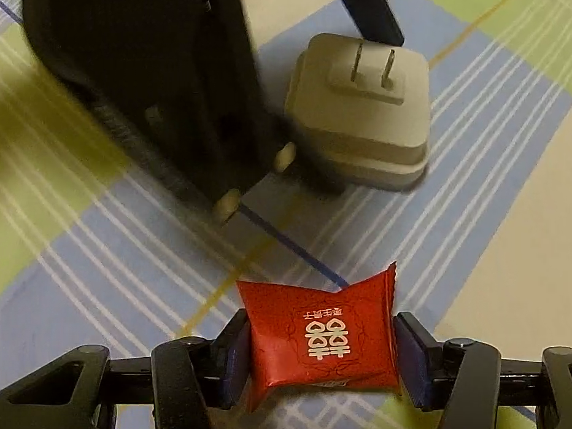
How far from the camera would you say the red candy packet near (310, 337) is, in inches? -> ~5.1 in
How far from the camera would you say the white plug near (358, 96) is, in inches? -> ~7.0 in
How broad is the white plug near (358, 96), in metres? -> ~0.058 m
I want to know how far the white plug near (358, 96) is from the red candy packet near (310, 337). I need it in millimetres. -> ~97 mm
